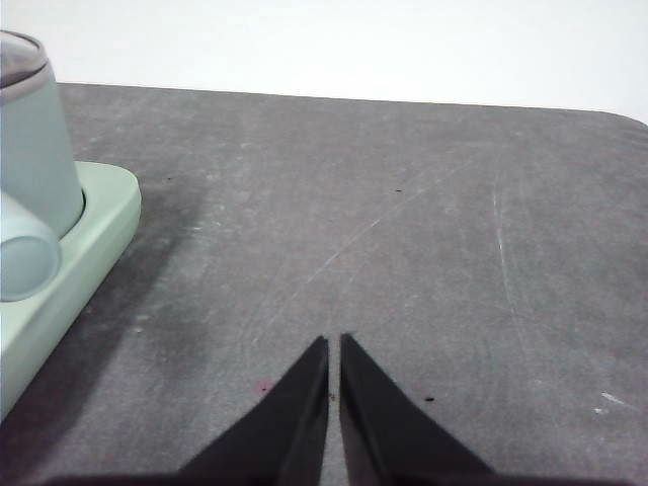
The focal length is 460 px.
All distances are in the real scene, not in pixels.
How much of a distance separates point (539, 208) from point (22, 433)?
0.434 m

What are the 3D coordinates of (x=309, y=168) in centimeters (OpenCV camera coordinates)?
(-2.5, -7.9, 49.0)

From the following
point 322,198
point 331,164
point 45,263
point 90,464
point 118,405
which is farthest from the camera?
point 331,164

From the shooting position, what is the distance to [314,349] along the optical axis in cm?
11.2

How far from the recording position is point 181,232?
375mm

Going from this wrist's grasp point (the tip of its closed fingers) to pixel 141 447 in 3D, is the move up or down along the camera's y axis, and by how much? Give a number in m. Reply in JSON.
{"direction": "down", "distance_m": 0.069}

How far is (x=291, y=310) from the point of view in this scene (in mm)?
305

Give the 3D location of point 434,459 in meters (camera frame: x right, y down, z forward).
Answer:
(0.015, 0.033, 0.069)

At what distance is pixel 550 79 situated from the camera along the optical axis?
2.219ft

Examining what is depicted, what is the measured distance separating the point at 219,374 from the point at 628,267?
324 millimetres

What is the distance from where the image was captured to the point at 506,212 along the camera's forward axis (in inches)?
17.04

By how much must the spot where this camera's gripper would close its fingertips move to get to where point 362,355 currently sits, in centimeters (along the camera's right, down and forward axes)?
(0.6, -0.3, -1.6)

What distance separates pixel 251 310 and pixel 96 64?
1.914ft

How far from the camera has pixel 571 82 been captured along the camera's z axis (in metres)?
0.677

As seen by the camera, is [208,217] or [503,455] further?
[208,217]

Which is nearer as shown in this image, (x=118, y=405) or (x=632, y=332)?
(x=118, y=405)

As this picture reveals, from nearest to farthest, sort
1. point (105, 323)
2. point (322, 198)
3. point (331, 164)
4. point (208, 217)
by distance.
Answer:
point (105, 323), point (208, 217), point (322, 198), point (331, 164)

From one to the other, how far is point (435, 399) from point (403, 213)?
0.205 m

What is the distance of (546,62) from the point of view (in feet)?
2.174

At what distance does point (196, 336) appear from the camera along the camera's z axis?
11.06 inches

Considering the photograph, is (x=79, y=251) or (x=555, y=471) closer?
(x=555, y=471)

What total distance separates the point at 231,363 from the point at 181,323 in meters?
0.048

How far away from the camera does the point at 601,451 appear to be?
0.231m

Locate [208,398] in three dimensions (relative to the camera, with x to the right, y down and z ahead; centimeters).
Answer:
(-6.6, 8.4, 24.5)

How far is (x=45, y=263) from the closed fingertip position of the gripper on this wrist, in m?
0.113

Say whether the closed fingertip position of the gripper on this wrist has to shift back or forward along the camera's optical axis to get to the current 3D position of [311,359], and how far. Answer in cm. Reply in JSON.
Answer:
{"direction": "back", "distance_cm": 1.8}

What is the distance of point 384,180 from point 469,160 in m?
0.123
